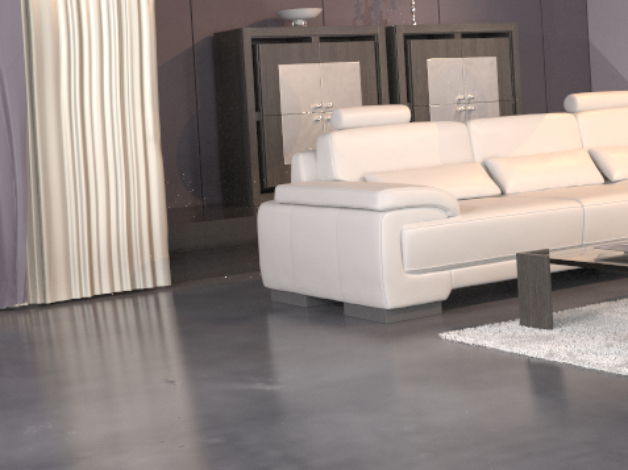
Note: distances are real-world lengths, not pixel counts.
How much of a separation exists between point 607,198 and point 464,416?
7.49 feet

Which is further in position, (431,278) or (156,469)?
(431,278)

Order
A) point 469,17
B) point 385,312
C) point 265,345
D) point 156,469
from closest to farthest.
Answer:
point 156,469
point 265,345
point 385,312
point 469,17

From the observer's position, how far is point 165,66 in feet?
23.2

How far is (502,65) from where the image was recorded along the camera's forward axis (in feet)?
26.5

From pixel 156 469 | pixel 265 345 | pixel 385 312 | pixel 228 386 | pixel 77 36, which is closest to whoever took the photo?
pixel 156 469

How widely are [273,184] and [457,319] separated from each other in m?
2.63

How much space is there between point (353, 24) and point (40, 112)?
9.87ft

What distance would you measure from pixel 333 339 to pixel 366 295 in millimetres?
348

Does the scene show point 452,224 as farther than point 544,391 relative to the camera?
Yes

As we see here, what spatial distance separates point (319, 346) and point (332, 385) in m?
0.59

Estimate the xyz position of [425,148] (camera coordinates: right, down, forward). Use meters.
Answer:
(0.52, -0.41, 5.50)

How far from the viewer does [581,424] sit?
311 centimetres

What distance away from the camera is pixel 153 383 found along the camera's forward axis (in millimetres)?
3801

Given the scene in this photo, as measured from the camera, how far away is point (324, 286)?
4.91 m

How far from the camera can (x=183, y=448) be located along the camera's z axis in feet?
10.0

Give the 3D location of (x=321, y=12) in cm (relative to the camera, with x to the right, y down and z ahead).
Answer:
(5, -148, 771)

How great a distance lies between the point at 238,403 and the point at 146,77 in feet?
8.78

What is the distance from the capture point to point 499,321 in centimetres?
457

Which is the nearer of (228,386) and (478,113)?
(228,386)

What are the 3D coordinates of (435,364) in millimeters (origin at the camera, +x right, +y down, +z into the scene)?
(393, 418, 3896)

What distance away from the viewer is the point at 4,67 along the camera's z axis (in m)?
5.19

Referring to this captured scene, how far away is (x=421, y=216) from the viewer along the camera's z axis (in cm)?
467
